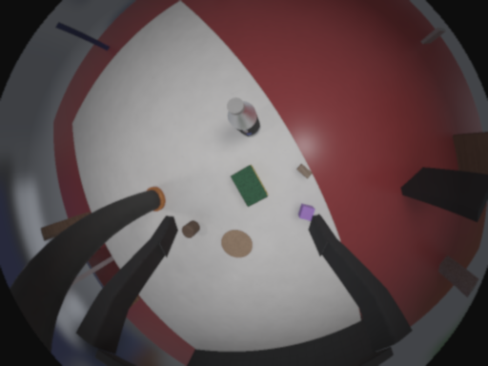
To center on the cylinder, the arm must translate left.
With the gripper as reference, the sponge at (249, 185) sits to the right.
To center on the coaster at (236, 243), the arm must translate left.
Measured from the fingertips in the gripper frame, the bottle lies zero inches right, three inches up and eight inches forward.
